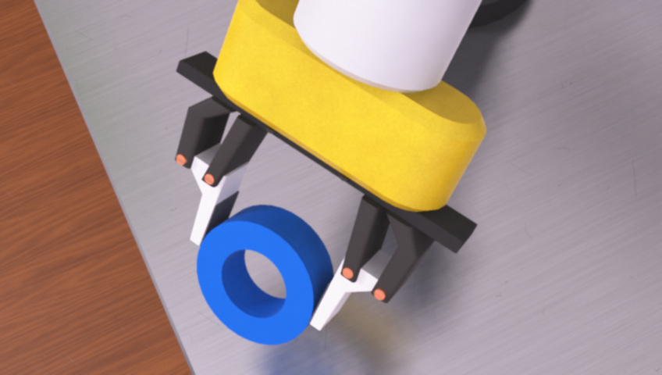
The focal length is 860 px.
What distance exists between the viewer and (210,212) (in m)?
0.360

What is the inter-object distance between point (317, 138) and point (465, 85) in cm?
27.4

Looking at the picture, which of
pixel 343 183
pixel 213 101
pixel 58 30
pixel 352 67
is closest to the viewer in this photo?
pixel 352 67

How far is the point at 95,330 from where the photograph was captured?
4.301 feet

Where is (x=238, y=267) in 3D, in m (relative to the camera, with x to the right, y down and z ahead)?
(-0.041, 0.036, 0.381)

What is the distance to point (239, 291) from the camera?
1.241 feet

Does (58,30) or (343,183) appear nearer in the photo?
(343,183)

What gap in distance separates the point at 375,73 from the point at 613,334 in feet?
0.974

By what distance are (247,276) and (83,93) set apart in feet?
0.800

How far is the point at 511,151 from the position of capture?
549mm

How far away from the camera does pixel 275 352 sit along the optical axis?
0.506m

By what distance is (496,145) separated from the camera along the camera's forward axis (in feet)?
1.805

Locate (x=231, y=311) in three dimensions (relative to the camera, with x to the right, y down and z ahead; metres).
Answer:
(-0.043, 0.054, 0.374)

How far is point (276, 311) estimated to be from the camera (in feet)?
1.211

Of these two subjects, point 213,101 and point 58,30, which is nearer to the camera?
point 213,101

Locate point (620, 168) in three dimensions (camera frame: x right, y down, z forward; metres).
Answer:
(0.184, -0.012, 0.544)

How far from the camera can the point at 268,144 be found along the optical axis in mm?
553

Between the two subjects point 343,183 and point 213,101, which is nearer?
point 213,101

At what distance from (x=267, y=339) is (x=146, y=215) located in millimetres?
195

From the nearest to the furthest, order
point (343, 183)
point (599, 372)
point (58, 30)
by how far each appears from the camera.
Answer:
point (599, 372)
point (343, 183)
point (58, 30)

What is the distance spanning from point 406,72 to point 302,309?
0.389 ft

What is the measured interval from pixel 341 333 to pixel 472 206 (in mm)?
114

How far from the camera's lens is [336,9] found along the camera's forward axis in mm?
281
